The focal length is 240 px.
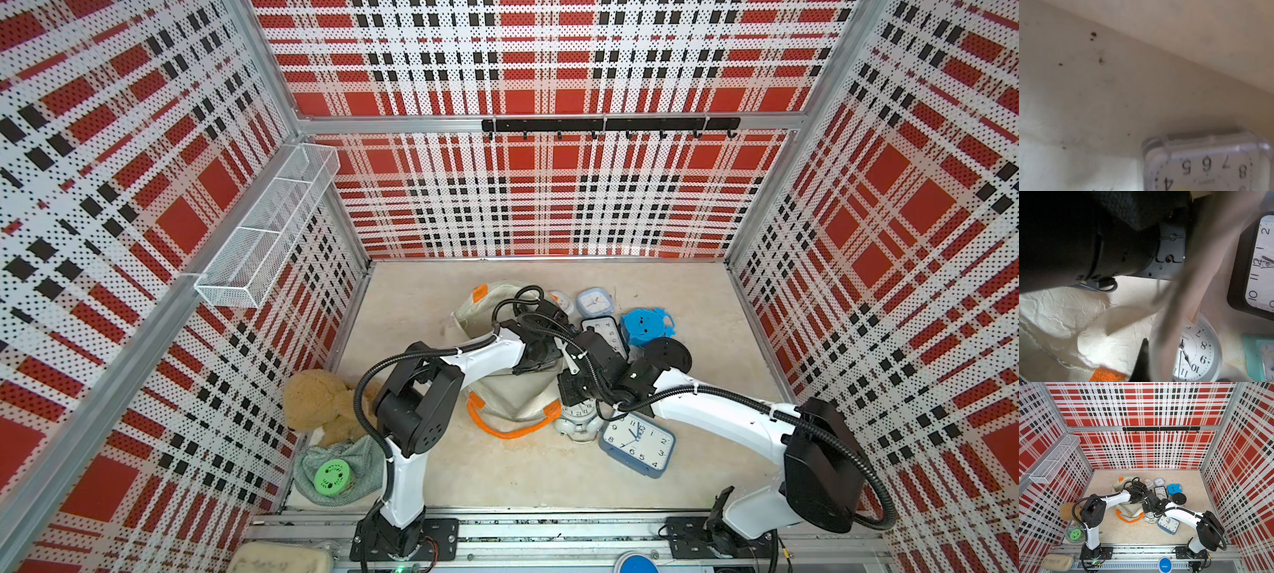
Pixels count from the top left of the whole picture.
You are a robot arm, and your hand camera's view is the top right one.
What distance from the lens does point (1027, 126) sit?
0.408ft

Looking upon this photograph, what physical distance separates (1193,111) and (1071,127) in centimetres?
5.8

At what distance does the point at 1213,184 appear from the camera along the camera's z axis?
0.421 feet

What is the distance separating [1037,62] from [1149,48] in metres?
0.049

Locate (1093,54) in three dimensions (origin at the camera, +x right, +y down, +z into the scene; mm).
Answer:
(-23, -18, 123)

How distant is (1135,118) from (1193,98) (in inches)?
1.19

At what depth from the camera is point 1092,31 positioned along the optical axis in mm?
122

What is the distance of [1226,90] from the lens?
0.126 meters

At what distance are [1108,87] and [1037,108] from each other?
0.031m

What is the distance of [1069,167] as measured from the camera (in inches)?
5.00

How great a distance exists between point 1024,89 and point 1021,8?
0.032 metres

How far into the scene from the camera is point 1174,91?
12.5 centimetres

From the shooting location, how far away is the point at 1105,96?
12.5 centimetres

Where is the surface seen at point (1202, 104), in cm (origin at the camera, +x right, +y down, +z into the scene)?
(3.0, 0.4, 12.6)

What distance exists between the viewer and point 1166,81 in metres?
0.125

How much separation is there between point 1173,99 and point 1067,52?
5.2 cm

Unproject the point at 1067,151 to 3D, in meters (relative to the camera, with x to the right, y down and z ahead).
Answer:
(-0.034, 0.024, 0.126)

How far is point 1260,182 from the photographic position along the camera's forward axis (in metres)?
0.130
